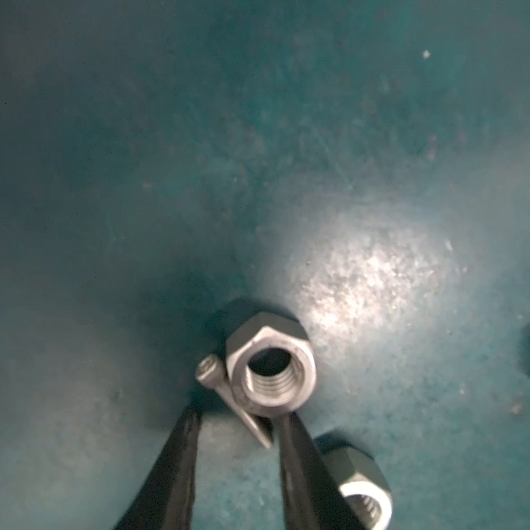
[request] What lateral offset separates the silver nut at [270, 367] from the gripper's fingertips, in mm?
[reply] right: 11 millimeters
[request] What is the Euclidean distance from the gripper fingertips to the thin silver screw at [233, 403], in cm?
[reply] 1.0 centimeters
